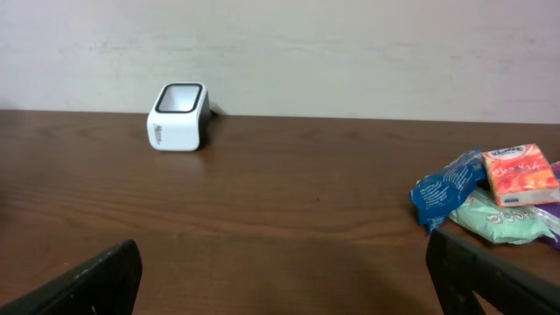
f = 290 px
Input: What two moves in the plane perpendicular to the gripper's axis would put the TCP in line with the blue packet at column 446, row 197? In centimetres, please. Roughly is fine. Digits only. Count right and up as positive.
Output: 19, -10
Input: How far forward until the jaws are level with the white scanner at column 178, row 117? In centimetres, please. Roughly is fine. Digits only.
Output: 37
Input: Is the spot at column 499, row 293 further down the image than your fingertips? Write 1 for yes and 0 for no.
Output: 1
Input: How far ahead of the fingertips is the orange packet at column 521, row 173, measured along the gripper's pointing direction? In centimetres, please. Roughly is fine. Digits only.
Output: 21
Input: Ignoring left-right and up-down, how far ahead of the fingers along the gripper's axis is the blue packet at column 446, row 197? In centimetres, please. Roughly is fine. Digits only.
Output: 20
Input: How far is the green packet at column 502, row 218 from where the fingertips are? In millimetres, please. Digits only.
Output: 320
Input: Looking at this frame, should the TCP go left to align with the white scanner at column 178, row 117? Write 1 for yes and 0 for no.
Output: 1
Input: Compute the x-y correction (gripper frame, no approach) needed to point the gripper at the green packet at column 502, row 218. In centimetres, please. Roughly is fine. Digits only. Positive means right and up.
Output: 24, -11
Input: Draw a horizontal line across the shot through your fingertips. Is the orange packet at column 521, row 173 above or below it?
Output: above
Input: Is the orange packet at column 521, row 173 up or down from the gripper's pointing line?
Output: down
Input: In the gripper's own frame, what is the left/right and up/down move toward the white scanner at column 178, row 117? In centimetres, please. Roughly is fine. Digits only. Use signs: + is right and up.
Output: -16, -6
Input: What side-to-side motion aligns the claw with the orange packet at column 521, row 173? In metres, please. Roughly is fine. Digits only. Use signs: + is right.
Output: 0.28
